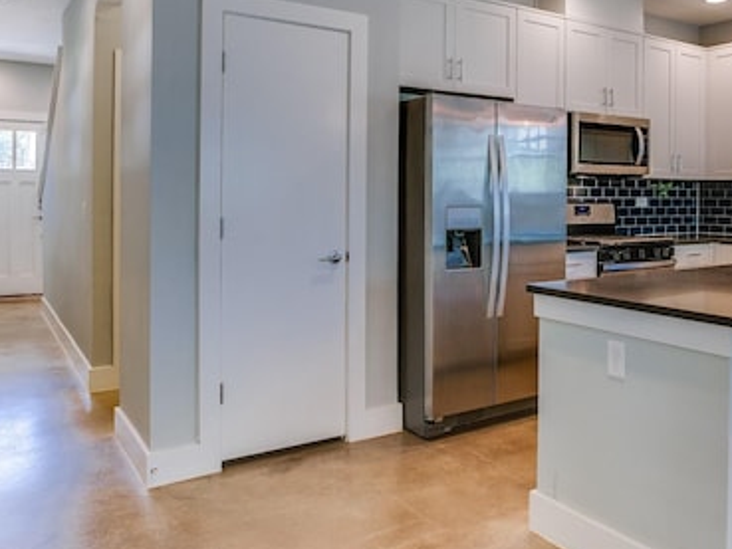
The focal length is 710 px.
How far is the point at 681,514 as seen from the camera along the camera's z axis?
6.68 feet

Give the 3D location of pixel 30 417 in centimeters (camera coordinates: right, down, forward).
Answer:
(-182, 77, 418)

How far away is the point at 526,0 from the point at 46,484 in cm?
399

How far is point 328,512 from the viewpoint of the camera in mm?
2838

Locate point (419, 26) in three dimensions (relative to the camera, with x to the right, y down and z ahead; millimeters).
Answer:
(307, -1416, 3923)

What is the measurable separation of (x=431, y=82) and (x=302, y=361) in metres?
1.76

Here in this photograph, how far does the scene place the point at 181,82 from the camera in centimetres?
310

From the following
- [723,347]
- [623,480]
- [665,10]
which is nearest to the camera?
[723,347]

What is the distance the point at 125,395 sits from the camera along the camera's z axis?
143 inches

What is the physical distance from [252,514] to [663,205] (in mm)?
4255

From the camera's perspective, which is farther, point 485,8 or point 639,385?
point 485,8

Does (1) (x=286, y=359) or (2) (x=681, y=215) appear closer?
(1) (x=286, y=359)

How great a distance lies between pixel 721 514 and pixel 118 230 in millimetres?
3691

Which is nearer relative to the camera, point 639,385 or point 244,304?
point 639,385

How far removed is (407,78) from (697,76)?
2.79m

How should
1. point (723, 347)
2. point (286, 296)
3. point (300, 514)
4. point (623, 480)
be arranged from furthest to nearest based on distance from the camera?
point (286, 296) → point (300, 514) → point (623, 480) → point (723, 347)

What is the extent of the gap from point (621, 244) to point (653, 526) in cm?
271

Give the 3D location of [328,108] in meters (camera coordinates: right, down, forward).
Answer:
(-0.18, -0.81, 3.42)

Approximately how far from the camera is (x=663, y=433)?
2.08 metres

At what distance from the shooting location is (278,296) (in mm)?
3398

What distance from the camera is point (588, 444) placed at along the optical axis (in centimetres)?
235

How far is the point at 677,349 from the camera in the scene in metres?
2.01

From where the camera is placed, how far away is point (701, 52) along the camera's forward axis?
208 inches
